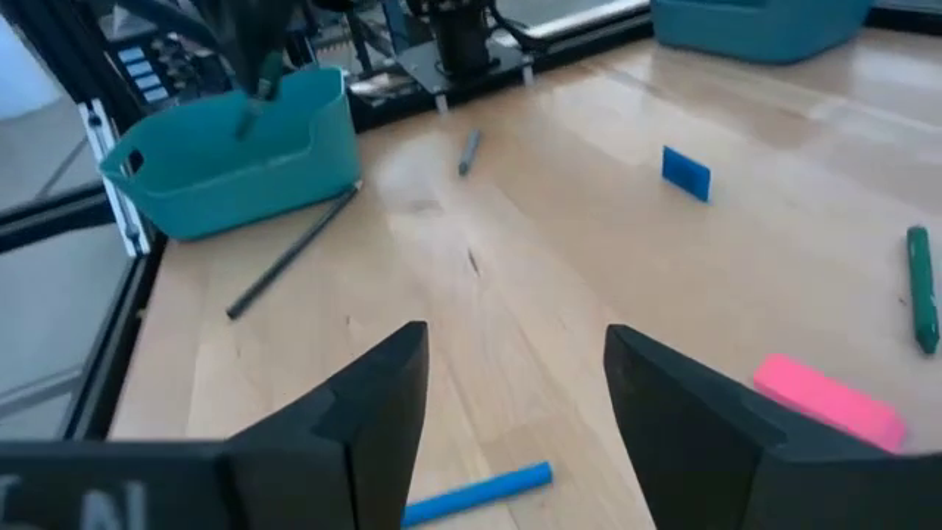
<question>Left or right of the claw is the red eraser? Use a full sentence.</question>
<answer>In the photo, the red eraser is found to the right of the gripper.</answer>
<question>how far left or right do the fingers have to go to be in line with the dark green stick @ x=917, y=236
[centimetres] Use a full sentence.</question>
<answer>Lining my fingers up with the dark green stick @ x=917, y=236 takes a sideways move of 22.6 cm to the right.</answer>
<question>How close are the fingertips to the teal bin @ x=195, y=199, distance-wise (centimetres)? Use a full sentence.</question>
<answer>The Euclidean distance from the gripper fingertips to the teal bin @ x=195, y=199 is 36.4 cm.</answer>
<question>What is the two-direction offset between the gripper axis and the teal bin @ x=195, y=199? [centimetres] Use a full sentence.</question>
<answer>The sideways and vertical offset from the gripper's axis to the teal bin @ x=195, y=199 is 23.1 cm to the left and 3.0 cm down.</answer>
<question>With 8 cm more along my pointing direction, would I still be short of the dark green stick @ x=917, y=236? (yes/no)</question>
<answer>yes</answer>
